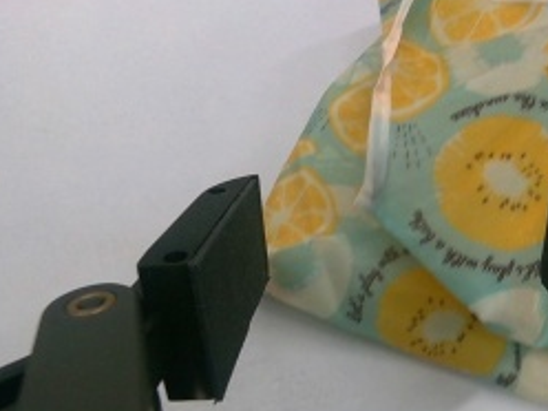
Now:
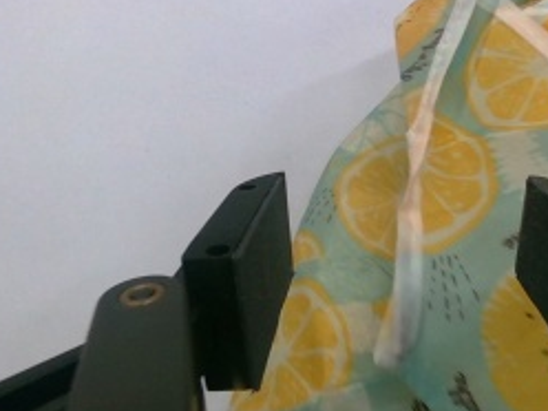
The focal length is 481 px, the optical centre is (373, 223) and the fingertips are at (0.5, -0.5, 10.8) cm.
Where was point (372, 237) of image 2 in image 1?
[356, 140]
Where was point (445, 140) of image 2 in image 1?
[412, 55]
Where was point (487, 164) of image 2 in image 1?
[442, 69]
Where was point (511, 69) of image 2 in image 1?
[463, 5]
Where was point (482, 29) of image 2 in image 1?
out of view
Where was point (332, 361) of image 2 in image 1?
[322, 217]
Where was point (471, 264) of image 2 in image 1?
[427, 130]
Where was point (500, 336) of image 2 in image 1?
[447, 181]
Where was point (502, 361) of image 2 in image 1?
[448, 198]
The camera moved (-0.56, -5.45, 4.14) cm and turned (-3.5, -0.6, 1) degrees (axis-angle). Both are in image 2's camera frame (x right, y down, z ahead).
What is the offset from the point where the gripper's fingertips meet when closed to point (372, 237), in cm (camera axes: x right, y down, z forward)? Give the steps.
Same point in image 1: (356, 140)
Lens distortion: small
Without the rotation = (356, 140) rotated by (3.5, 0.6, -1) degrees = (359, 110)
Parallax in y = 110 - 237 = -127 px
Pixels from centre = 110 - 223 = -113 px
Depth = (focal length * move down - pixels from centre * move ahead) / parallax = (481 * (-5.45) - (-113) * 4.14) / (-127) = (-2621.45 - (-467.82)) / (-127) = -2153.63 / (-127) = 17.0 cm
Right of the camera = (x - centre x) * depth / focal length = (372 - 373) * 17.0 / 481 = 0.0 cm
Down from the camera = (y - centre y) * depth / focal length = (237 - 223) * 17.0 / 481 = 0.5 cm
From the fingertips = (right, down, depth) - fingertips = (0.0, 0.5, 17.0) - (0.5, -0.5, 10.8) = (-0.5, 1.0, 6.2) cm
Between the fingers? no
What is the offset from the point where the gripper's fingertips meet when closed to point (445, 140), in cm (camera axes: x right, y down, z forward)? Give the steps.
Same point in image 1: (412, 55)
Lens distortion: small
Without the rotation = (412, 55) rotated by (3.5, 0.6, -1) degrees = (415, 20)
Parallax in y = 20 - 140 = -120 px
Pixels from centre = 20 - 223 = -203 px
Depth = (focal length * move down - pixels from centre * move ahead) / parallax = (481 * (-5.45) - (-203) * 4.14) / (-120) = (-2621.45 - (-840.42)) / (-120) = -1781.03 / (-120) = 14.8 cm
Right of the camera = (x - centre x) * depth / focal length = (445 - 373) * 14.8 / 481 = 2.2 cm
Down from the camera = (y - centre y) * depth / focal length = (140 - 223) * 14.8 / 481 = -2.6 cm
From the fingertips = (right, down, depth) - fingertips = (2.2, -2.6, 14.8) - (0.5, -0.5, 10.8) = (1.7, -2.1, 4.0) cm
Between the fingers? no
